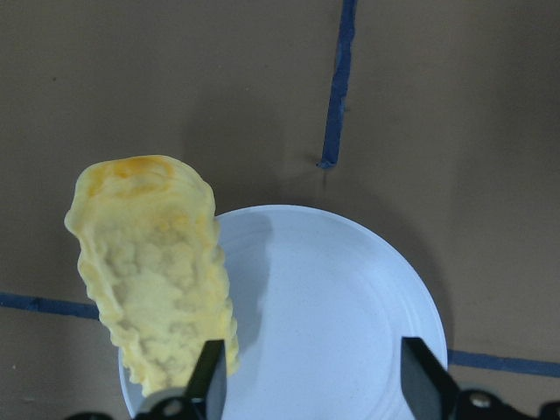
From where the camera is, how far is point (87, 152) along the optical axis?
256 mm

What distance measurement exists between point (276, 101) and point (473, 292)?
171 mm

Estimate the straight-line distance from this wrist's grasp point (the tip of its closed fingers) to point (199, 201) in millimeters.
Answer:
85

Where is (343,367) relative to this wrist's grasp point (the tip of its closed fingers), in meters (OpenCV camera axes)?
(0.028, 0.045, 0.104)

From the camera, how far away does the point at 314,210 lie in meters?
0.240

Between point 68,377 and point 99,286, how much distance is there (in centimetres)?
12.8

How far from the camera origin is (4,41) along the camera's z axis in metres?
0.250

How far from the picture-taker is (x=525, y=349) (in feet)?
0.844

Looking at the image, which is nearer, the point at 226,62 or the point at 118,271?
the point at 118,271

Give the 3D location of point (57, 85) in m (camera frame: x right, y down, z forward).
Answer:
(-0.139, -0.078, 0.252)

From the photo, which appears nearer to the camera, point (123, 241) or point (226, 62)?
point (123, 241)

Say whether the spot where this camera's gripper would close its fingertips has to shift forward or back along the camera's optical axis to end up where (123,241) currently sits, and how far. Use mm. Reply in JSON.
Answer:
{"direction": "forward", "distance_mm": 27}

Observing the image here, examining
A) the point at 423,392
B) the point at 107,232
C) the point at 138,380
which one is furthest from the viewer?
the point at 138,380

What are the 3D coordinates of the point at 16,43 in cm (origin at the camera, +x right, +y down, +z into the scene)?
(-16.4, -10.3, 25.0)

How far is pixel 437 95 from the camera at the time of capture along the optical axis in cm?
24.3

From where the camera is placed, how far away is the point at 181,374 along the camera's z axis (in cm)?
21.4

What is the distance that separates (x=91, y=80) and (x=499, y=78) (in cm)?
24.6

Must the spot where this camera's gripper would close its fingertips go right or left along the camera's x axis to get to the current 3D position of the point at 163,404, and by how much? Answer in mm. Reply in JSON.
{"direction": "left", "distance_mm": 44}

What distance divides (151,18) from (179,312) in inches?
6.85

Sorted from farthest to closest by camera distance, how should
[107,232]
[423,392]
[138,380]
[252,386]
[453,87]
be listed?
[252,386]
[453,87]
[138,380]
[107,232]
[423,392]

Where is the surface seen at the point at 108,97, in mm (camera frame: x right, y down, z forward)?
(-107, -70, 251)

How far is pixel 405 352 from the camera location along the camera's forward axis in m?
0.149

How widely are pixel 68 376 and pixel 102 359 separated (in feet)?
0.091

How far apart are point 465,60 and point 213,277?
0.628ft

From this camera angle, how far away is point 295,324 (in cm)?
26.2

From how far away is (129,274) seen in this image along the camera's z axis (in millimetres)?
191
